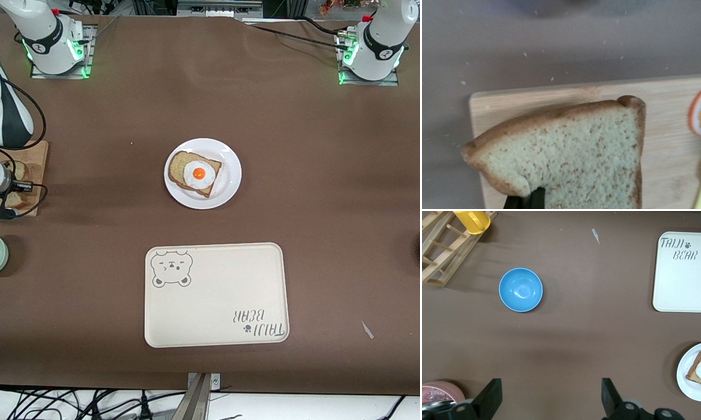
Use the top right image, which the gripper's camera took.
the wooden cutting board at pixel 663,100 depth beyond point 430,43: 2.3 in
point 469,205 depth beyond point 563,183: 2.5 in
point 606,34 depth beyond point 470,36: 1.2 in
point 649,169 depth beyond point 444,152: 2.1 in
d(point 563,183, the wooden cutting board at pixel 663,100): 5.2 in
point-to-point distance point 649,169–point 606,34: 5.7 in
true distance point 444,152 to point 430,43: 3.6 in
